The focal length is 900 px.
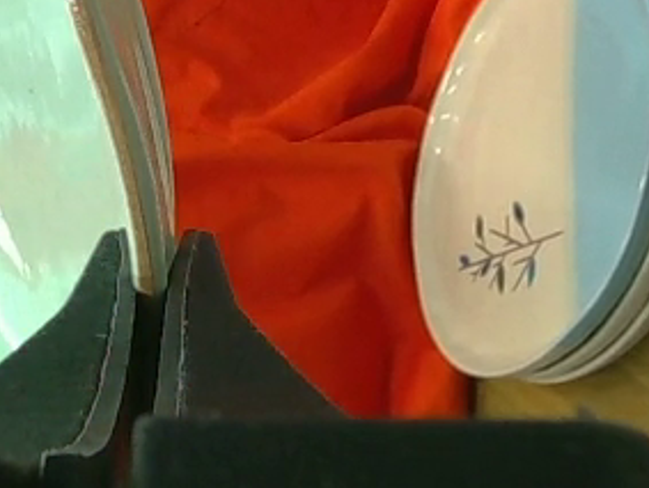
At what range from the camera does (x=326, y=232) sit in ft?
1.73

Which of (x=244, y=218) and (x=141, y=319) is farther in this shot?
(x=244, y=218)

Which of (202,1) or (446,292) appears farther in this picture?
(202,1)

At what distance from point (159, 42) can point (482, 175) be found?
198 mm

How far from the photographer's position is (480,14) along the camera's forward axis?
0.49m

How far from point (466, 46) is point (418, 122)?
0.240 ft

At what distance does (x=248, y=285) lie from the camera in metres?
0.52

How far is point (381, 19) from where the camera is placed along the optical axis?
0.59 metres

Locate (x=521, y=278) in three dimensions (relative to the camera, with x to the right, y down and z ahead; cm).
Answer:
(8.6, 1.4, 42.0)

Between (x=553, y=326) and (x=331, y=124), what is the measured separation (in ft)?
0.75

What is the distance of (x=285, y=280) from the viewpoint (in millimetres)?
522

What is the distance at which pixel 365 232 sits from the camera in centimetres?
53.3

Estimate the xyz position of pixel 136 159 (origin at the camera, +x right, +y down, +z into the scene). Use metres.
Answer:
(-0.023, -0.010, 0.109)

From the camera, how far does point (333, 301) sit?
53.6 cm

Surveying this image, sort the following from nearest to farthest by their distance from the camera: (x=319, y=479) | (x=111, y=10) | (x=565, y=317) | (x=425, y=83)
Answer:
(x=319, y=479) < (x=111, y=10) < (x=565, y=317) < (x=425, y=83)

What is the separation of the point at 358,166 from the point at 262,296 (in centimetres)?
9.9

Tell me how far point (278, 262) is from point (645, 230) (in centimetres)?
21.8

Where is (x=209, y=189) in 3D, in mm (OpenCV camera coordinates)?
(-67, -32, 519)

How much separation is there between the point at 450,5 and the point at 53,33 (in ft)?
1.44

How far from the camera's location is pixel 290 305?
533mm

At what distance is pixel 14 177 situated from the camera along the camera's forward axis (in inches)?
7.94

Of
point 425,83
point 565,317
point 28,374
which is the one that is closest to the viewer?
point 28,374

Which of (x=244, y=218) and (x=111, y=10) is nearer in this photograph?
(x=111, y=10)
